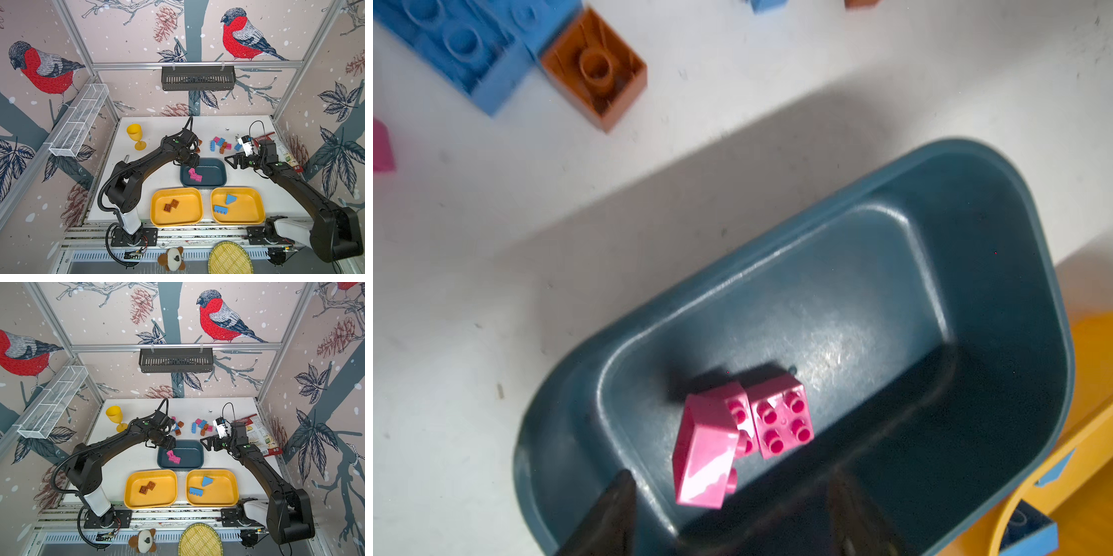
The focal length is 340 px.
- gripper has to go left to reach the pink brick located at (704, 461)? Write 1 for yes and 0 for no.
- 1
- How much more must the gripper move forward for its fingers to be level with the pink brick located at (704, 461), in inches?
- 1.3 inches
